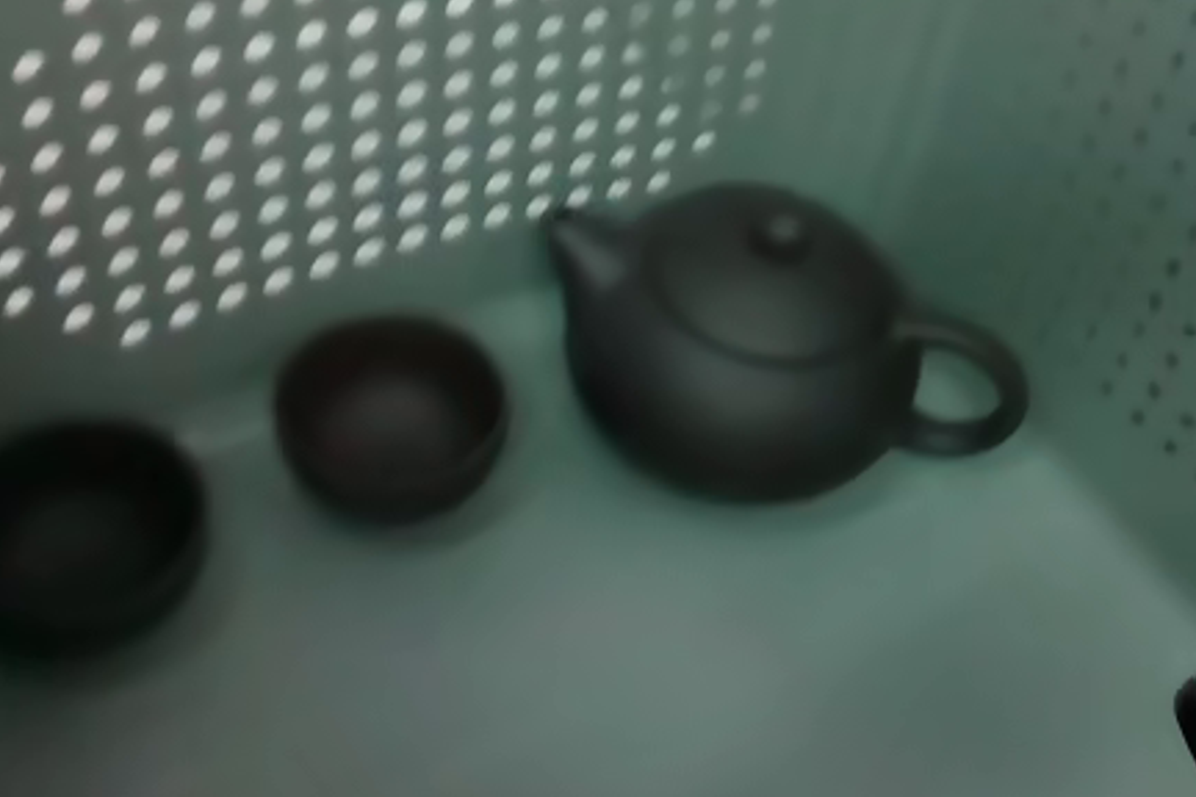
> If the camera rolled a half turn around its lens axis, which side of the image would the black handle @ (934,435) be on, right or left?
Left
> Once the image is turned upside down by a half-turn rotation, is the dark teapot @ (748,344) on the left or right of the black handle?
Right
